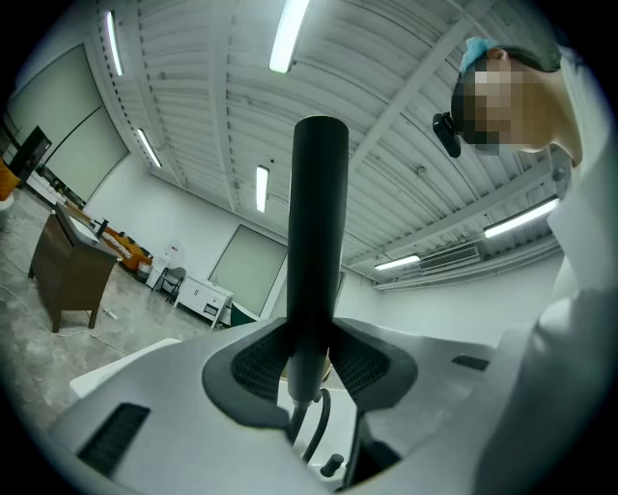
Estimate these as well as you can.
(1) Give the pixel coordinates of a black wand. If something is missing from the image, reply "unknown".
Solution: <318, 242>
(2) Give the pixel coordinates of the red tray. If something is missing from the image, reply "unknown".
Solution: unknown
